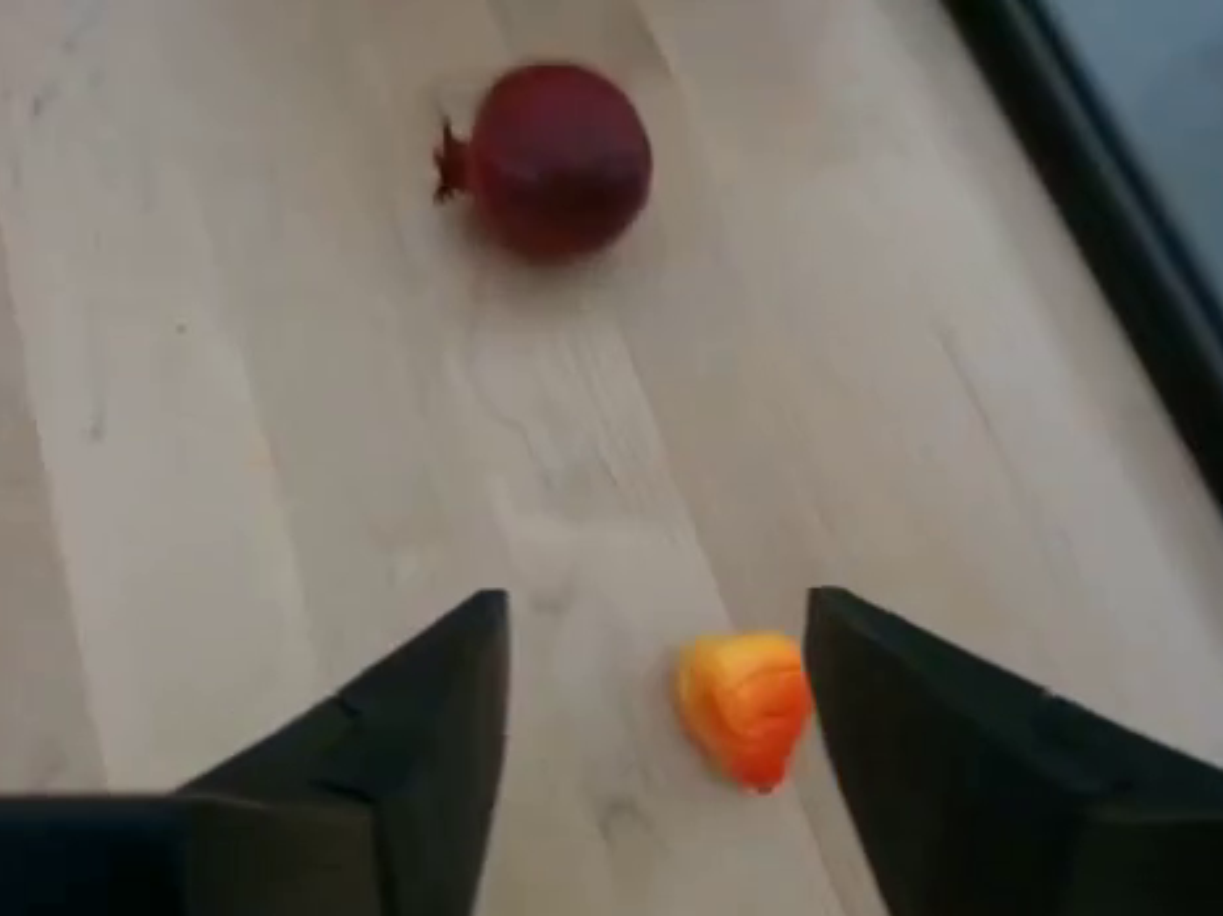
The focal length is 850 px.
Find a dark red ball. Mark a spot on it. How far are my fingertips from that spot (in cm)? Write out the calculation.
Where the fingertips would meet: pixel (655, 623), depth ≈ 10.9 cm
Dark red ball: pixel (549, 158), depth ≈ 19.7 cm
Ahead = object depth - fingertip depth = 19.7 - 10.9 = 8.8 cm
Right of the fingertips ≈ -1.6 cm
Down from the fingertips ≈ -9.3 cm
Total distance = √(ahead² + right² + down²) = √(8.8² + (-1.6)² + (-9.3)²) = 12.9 cm
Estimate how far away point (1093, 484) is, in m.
0.247
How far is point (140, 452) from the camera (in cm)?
19.3
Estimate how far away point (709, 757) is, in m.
0.198
